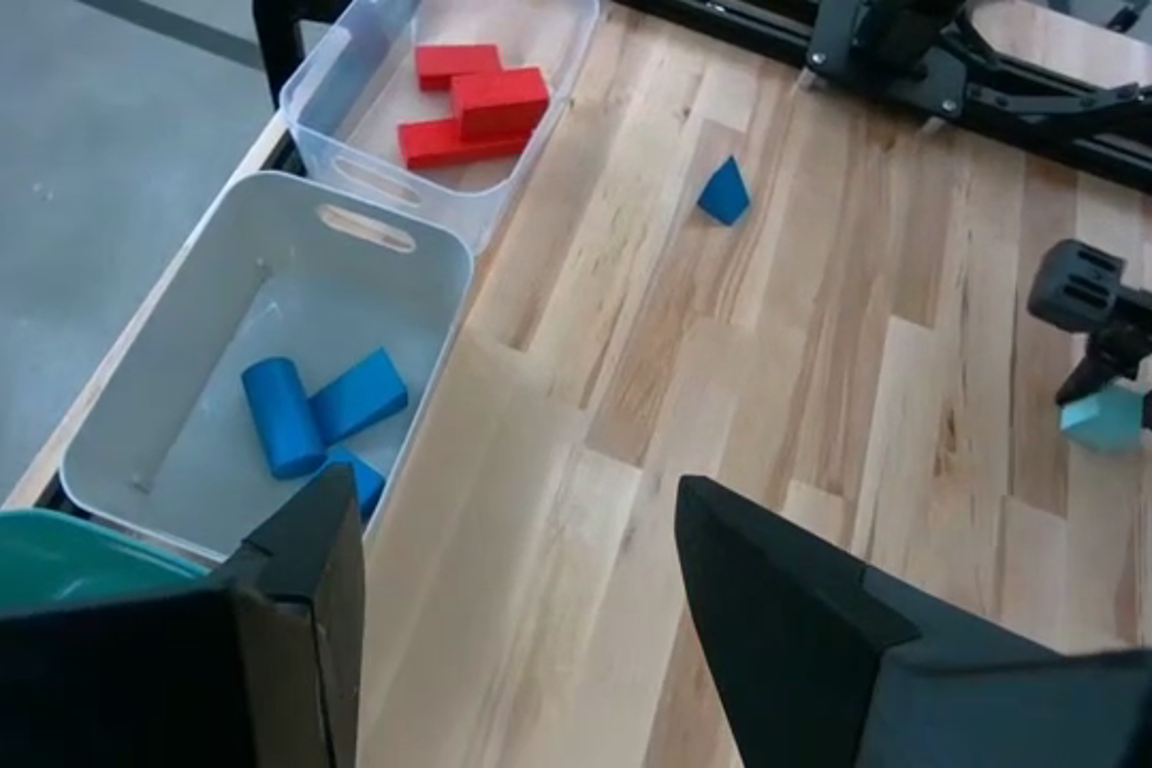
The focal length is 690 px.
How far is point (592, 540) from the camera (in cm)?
39.7
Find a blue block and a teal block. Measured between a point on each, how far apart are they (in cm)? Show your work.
Blue block: pixel (363, 397), depth ≈ 39.3 cm
Teal block: pixel (1101, 419), depth ≈ 43.6 cm
Difference across the image ≈ 46.1 cm
Depth difference = 43.6 − 39.3 = 4.3 cm
Straight-line distance = √(difference across the image² + depth difference²) = √(46.1² + 4.3²) = 46.3 cm
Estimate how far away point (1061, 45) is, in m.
0.615
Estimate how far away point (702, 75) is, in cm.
55.3
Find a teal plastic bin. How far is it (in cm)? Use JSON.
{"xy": [26, 557], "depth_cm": 32.1}
